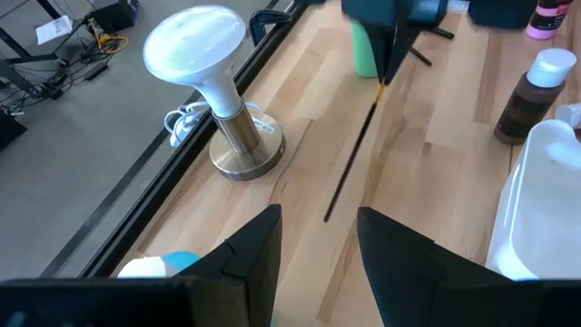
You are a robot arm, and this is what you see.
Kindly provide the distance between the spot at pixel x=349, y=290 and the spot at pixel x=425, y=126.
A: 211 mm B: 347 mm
A
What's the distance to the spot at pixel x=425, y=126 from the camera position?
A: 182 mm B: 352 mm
B
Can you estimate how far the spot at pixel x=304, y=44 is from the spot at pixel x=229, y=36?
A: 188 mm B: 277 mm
B
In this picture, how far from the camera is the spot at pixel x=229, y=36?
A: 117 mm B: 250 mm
B
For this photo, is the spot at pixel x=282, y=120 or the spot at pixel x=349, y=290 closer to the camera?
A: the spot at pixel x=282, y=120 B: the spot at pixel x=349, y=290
B
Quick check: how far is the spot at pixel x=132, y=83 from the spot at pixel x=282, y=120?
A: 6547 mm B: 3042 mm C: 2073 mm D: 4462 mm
C
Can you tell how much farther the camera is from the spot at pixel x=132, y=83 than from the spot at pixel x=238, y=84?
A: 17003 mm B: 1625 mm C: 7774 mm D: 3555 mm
B
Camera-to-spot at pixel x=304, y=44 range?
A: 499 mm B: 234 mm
A
